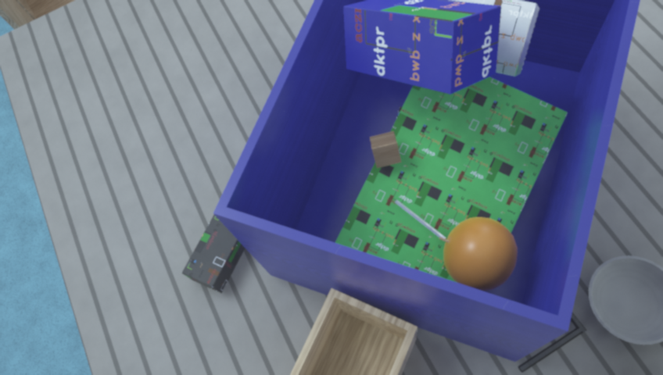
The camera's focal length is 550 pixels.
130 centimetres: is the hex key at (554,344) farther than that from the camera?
No.
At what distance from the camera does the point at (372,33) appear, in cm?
52.0 centimetres.
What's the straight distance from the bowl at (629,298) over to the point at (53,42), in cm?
89.7 centimetres.
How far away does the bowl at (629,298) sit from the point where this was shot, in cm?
61.3 centimetres.
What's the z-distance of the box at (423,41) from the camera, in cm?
48.0 centimetres.
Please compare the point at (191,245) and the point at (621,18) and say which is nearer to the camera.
The point at (621,18).
